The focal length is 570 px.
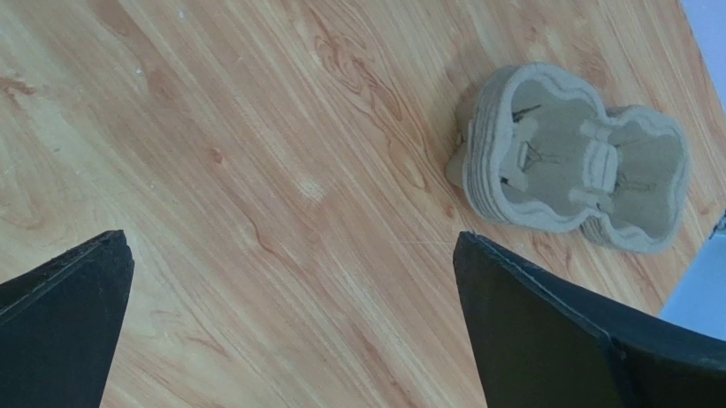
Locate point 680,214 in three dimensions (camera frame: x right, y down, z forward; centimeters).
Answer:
(24.5, 0.7, 47.4)

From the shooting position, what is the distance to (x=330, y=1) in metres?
0.354

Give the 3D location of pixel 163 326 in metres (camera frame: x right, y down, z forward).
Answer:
(-0.113, 0.069, 0.314)

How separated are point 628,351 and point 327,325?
310 mm

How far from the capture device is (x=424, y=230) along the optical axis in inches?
16.33

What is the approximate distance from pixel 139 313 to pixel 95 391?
7.77 inches

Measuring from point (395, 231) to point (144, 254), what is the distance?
172 millimetres

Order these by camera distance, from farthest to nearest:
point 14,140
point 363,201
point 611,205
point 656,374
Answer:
1. point 611,205
2. point 363,201
3. point 14,140
4. point 656,374

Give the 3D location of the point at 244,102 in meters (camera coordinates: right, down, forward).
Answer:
(-0.070, -0.060, 0.329)

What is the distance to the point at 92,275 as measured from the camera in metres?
0.117

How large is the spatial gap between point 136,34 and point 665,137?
0.393 metres

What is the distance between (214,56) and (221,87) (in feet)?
0.060

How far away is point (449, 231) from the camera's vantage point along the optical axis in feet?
1.408

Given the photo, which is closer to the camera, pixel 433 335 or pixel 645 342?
pixel 645 342

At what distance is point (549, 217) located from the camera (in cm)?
38.8

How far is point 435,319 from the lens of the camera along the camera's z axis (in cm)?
42.9

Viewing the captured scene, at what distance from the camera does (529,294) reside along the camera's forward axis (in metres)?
0.108

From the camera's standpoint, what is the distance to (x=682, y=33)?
1.873 ft

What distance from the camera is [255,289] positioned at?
345 millimetres

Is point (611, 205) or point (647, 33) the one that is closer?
point (611, 205)

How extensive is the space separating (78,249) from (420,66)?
1.030 ft

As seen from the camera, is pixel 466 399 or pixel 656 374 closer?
pixel 656 374

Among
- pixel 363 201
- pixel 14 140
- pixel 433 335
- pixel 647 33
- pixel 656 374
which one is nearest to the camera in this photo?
pixel 656 374
